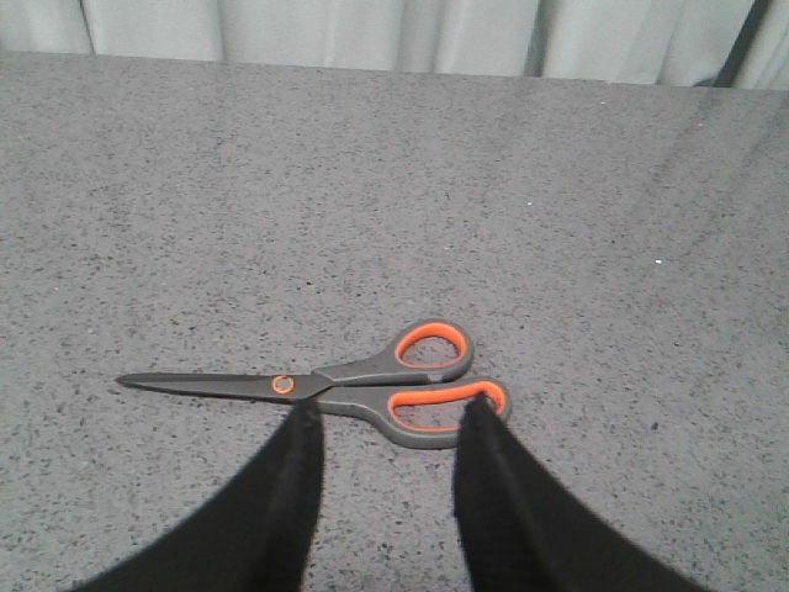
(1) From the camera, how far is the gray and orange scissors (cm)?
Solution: 31.4
